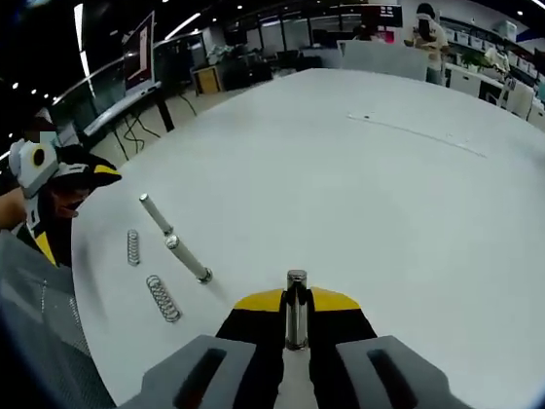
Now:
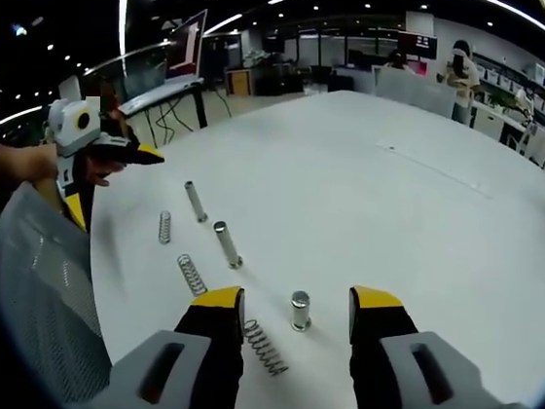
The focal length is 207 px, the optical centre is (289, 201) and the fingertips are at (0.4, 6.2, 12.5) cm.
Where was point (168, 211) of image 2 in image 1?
[135, 230]
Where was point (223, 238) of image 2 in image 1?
[182, 252]
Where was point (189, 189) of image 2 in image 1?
[146, 203]
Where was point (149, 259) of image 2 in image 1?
[122, 285]
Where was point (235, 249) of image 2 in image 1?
[198, 263]
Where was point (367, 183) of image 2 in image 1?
[343, 159]
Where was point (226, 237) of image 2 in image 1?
[184, 251]
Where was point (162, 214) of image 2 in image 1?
[128, 234]
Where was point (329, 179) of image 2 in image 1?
[300, 161]
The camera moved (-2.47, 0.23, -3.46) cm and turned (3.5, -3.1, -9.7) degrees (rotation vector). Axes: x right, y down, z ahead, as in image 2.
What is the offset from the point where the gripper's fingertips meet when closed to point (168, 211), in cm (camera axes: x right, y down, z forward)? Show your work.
In image 1: (135, 230)
Lens distortion: too large to triangulate
Depth by eye ≈ 26.8 cm
Right of the camera ≈ -17.8 cm
Down from the camera ≈ 1.5 cm
Offset = (right, down, depth) - fingertips = (-17.8, 1.5, 26.8) - (0.4, 6.2, 12.5) = (-18.2, -4.7, 14.3) cm
Between the fingers? no
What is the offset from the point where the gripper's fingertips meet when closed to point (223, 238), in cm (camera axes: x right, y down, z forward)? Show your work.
In image 1: (182, 252)
Lens distortion: too large to triangulate
Depth by eye ≈ 17.5 cm
Right of the camera ≈ -5.8 cm
Down from the camera ≈ 3.3 cm
Offset = (right, down, depth) - fingertips = (-5.8, 3.3, 17.5) - (0.4, 6.2, 12.5) = (-6.2, -2.9, 5.0) cm
Between the fingers? no
